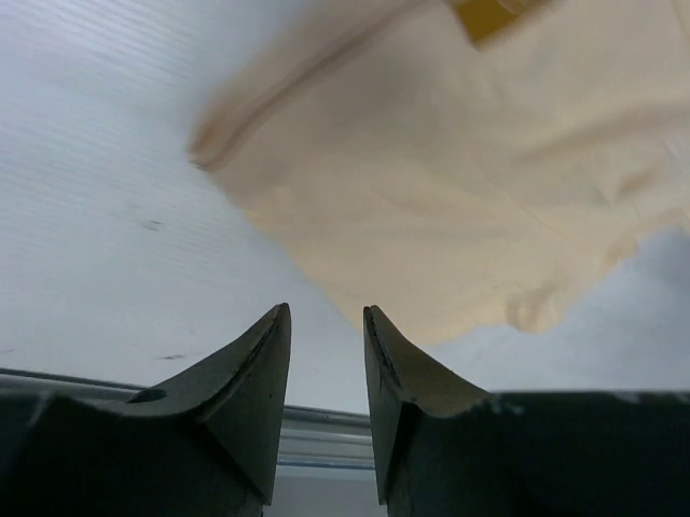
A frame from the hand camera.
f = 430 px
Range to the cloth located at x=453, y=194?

8.4 inches

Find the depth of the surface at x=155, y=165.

7.0 inches

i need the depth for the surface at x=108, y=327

9.4 inches

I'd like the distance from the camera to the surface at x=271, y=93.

6.5 inches

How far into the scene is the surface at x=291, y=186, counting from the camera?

7.7 inches

